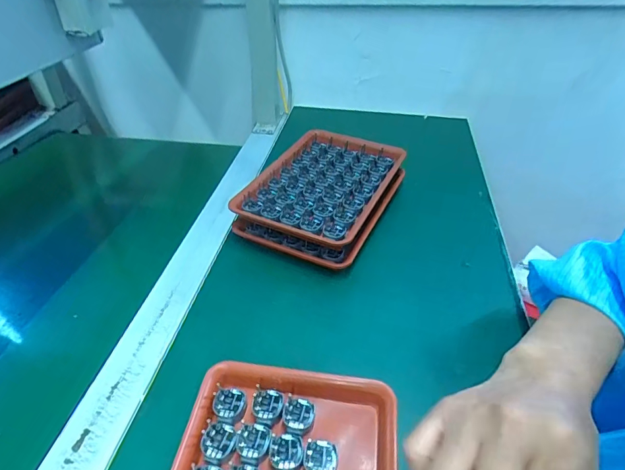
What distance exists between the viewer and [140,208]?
1.009 m

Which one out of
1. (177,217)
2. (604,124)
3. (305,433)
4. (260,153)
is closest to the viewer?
(305,433)

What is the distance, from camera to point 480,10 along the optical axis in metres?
0.664

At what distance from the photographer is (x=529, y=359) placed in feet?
0.885

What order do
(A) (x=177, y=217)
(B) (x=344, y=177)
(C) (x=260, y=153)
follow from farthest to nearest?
1. (A) (x=177, y=217)
2. (C) (x=260, y=153)
3. (B) (x=344, y=177)

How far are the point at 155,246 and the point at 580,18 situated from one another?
1.006 m

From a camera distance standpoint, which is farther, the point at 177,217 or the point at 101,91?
the point at 177,217

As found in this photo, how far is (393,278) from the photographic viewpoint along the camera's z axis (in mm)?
456

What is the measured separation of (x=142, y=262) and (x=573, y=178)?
1.016 m

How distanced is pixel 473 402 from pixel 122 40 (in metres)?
0.877

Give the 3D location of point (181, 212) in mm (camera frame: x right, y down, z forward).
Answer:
(-329, -56, 1012)

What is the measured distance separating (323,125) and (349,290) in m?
0.494

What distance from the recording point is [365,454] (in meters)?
0.306

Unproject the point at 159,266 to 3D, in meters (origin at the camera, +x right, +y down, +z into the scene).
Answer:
(-0.385, 0.079, 1.013)

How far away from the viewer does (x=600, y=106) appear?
763 mm

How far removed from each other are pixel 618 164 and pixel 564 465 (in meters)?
0.886

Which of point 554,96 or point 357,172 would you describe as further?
point 554,96

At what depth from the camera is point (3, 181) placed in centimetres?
76.4

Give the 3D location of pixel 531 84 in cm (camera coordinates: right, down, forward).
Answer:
(40.4, -27.9, 74.4)

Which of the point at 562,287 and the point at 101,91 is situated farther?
the point at 101,91

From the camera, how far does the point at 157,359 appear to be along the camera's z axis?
1.226 feet

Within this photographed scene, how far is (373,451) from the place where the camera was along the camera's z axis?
306 mm

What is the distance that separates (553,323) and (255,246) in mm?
311
